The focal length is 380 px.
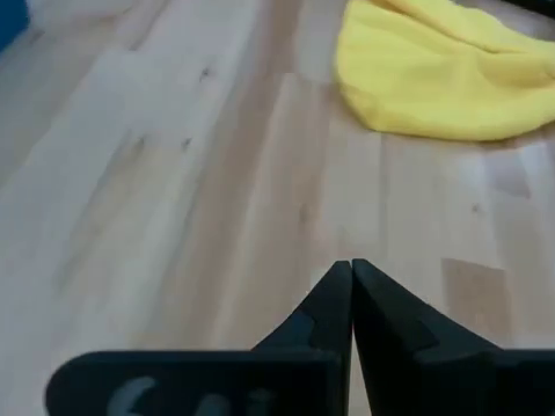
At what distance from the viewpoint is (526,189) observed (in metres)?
0.294

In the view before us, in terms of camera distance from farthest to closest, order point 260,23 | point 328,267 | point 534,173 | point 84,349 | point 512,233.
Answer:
point 260,23 > point 534,173 > point 512,233 > point 328,267 > point 84,349

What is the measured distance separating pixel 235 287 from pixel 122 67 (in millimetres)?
193

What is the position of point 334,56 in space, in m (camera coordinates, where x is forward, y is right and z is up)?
(0.338, 0.052, 0.138)

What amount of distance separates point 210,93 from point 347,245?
6.14 inches

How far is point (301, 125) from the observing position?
0.288 meters

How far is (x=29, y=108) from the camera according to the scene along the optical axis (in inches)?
9.92

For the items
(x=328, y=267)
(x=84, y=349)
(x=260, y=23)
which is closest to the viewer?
(x=84, y=349)

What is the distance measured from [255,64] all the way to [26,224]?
8.10 inches

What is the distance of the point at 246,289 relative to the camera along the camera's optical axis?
0.207 metres

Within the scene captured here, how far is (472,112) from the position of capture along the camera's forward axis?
319 millimetres

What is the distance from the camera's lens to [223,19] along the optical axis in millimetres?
352

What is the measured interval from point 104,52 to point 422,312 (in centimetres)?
31.0

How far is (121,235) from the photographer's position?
21.2 cm

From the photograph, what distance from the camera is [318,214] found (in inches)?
9.58

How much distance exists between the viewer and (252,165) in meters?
0.257

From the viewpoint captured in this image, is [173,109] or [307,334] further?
[173,109]

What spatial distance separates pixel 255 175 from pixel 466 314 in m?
0.160

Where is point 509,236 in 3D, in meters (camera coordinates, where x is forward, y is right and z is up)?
(0.262, 0.172, -0.021)

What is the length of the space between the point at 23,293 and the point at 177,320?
7.2 cm

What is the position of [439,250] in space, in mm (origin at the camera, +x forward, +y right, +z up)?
(244, 110, -29)

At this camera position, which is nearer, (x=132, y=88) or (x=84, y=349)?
(x=84, y=349)

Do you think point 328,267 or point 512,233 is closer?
point 328,267
